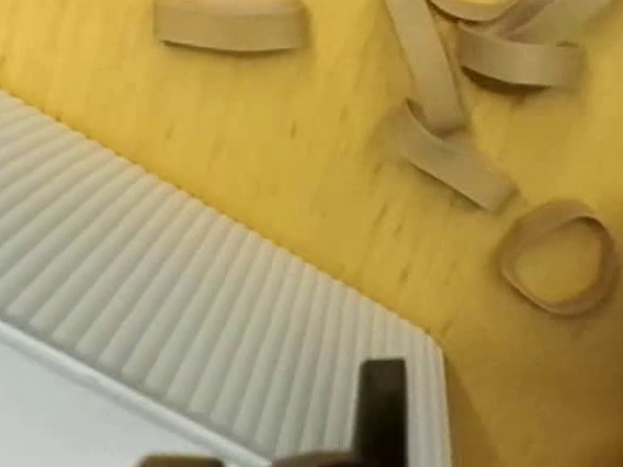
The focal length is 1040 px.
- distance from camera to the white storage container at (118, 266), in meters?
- ~0.319 meters
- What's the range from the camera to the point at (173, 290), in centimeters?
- ~32.4 centimeters
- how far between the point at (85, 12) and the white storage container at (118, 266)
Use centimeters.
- ~11.7 centimeters
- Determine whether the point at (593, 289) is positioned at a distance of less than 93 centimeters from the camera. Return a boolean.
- true
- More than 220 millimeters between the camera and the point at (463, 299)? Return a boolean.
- true
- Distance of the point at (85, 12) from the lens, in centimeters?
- ~39.1 centimeters
